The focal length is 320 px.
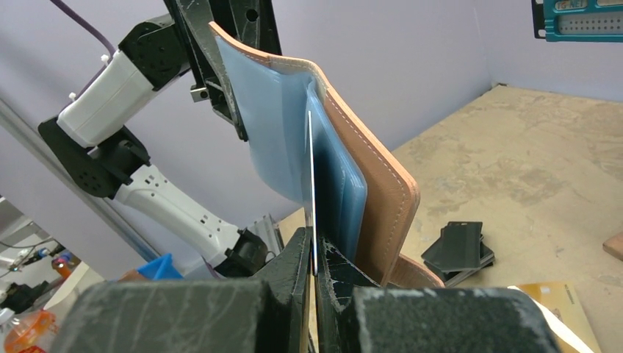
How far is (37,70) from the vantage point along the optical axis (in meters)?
0.623

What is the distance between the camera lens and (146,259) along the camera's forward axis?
2.618ft

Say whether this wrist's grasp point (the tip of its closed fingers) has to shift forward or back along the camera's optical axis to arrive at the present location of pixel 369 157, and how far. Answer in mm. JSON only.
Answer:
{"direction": "back", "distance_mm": 40}

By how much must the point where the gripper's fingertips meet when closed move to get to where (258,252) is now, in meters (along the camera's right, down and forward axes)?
(-0.103, 0.100, 0.416)

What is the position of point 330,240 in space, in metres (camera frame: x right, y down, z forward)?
(0.006, 0.025, 0.131)

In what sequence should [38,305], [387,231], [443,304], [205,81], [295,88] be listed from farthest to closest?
[38,305] > [205,81] > [295,88] > [387,231] > [443,304]

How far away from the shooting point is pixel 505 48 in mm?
789

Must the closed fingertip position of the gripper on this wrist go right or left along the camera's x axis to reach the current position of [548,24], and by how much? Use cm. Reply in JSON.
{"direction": "right", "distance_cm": 21.9}

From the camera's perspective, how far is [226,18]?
0.691 ft

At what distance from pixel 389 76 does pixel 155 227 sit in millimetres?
706

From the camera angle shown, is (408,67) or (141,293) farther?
(408,67)

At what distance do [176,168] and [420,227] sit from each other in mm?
572

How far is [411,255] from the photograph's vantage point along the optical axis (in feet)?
1.788

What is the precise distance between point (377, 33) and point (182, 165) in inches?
22.44

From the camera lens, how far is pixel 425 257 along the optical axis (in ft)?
1.632

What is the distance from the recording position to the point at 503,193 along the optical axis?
21.76 inches

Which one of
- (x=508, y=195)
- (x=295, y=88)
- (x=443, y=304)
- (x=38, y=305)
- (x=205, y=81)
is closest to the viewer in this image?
(x=443, y=304)

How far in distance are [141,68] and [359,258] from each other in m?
0.333

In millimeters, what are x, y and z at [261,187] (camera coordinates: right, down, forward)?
(-147, 18, 846)

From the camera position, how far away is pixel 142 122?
70.9 cm

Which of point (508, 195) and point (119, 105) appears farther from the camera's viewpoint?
point (508, 195)

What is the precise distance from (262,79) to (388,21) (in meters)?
0.731

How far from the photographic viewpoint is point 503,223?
50.5 cm

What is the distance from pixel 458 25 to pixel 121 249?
1.048m

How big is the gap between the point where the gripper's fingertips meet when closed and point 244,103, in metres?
0.083

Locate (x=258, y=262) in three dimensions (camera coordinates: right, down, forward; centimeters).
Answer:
(-10.2, 14.2, 55.8)

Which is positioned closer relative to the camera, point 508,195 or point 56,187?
point 508,195
